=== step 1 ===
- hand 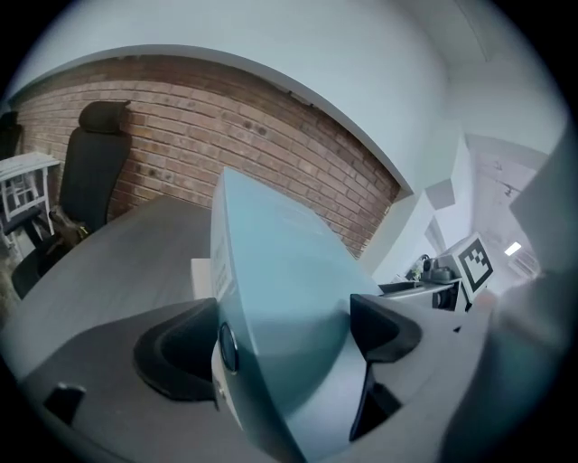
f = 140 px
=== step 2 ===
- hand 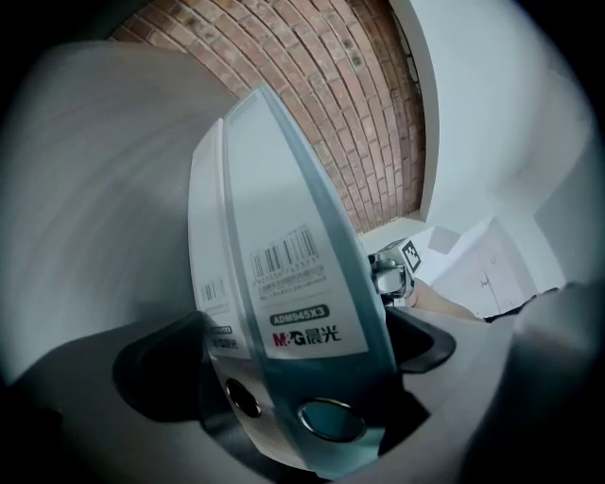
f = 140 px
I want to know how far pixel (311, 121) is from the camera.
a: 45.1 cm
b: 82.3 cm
a: 45.1 cm
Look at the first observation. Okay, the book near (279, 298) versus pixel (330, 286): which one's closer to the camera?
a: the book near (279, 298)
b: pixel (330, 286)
a: the book near (279, 298)
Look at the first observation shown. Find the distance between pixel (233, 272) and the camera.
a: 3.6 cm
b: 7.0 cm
b: 7.0 cm
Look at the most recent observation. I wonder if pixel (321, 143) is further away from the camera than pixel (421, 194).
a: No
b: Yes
a: No
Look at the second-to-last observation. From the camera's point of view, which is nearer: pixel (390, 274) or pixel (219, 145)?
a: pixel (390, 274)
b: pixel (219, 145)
b: pixel (219, 145)
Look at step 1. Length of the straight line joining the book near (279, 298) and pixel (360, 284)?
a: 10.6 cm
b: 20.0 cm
a: 10.6 cm
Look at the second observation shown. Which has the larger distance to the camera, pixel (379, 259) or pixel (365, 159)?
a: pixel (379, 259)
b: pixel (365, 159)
b: pixel (365, 159)
